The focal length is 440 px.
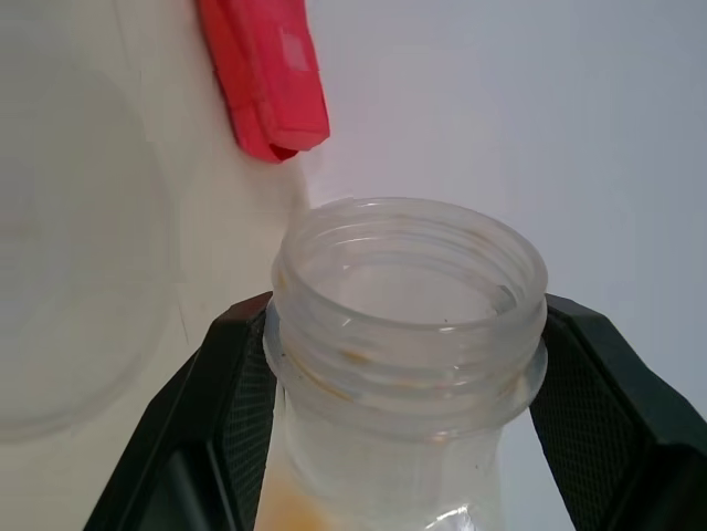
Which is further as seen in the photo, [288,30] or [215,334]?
[288,30]

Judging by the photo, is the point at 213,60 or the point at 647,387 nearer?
the point at 647,387

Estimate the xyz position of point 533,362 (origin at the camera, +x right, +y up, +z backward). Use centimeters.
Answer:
(3.3, -1.7, -7.7)

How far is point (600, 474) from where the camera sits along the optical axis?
0.213ft

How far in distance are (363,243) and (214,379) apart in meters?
0.045

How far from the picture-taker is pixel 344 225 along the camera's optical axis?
0.312 feet

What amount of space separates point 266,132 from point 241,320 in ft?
1.395

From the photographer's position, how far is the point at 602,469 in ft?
0.211

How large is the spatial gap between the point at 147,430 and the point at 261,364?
2.3cm

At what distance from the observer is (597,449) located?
0.065 metres

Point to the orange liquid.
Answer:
[289,503]

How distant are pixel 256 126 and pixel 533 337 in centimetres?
43.9

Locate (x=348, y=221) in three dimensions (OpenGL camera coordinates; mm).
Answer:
(0, 10, -95)

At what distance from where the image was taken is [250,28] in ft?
1.413

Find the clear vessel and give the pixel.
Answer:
(410, 332)

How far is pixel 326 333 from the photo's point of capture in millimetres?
73

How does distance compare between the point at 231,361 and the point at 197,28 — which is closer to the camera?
the point at 231,361

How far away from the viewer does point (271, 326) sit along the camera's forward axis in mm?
80

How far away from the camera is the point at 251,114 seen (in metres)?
0.456
